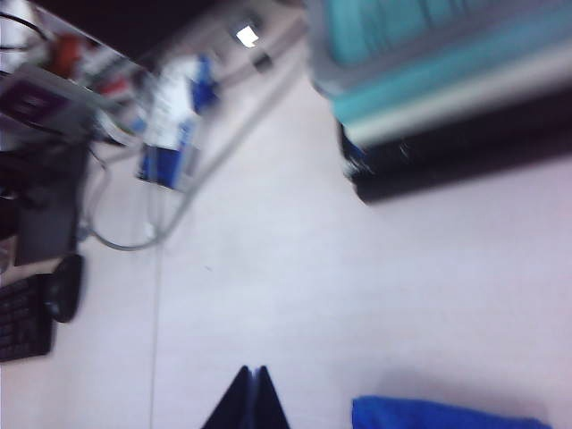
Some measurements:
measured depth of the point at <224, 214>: 521 mm
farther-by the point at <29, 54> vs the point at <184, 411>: 133 mm
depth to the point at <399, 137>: 342 mm
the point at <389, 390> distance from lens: 354 mm
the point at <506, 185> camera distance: 332 mm
